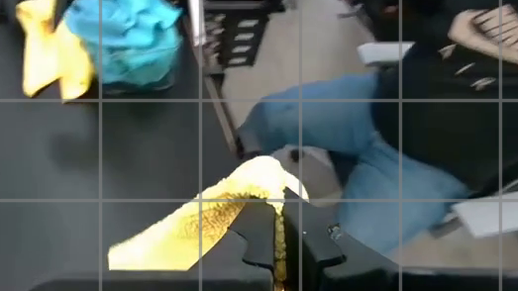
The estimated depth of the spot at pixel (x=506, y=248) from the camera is 1.58 m.
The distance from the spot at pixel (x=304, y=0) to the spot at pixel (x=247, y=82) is 1.08 m.
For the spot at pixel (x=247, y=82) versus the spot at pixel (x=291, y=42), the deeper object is the spot at pixel (x=291, y=42).
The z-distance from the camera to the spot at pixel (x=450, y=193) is 0.74 m.
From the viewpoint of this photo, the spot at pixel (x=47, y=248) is 0.42 m away.
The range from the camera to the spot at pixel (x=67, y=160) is 0.50 m.
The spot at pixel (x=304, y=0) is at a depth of 2.47 m.
